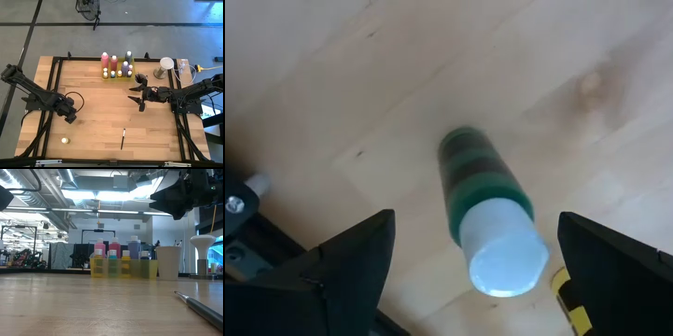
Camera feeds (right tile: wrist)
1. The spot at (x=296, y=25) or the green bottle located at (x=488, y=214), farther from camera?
the spot at (x=296, y=25)
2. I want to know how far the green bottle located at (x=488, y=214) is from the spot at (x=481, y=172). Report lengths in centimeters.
2.6 cm
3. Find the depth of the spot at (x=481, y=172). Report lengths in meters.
0.124 m
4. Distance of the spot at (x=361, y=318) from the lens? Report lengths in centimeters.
7.7 cm
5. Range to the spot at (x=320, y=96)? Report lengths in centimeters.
16.3 cm
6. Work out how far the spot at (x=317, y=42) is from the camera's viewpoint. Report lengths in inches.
6.0 in
